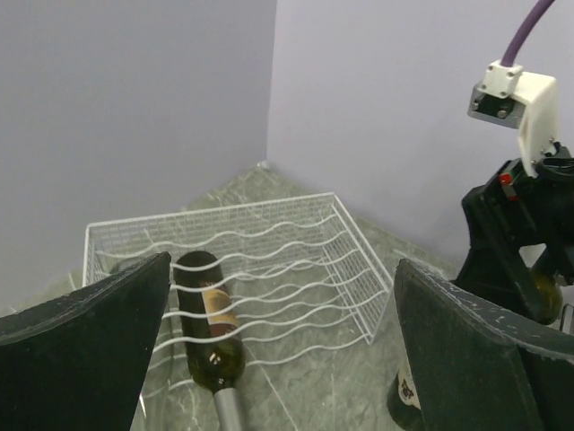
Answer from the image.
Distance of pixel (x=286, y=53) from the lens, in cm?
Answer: 80.5
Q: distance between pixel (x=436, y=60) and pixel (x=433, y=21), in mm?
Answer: 59
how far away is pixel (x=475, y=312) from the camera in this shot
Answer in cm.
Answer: 9.0
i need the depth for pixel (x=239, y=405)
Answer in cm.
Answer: 45.7
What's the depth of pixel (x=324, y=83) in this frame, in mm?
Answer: 781
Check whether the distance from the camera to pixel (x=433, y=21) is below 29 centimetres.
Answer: No.
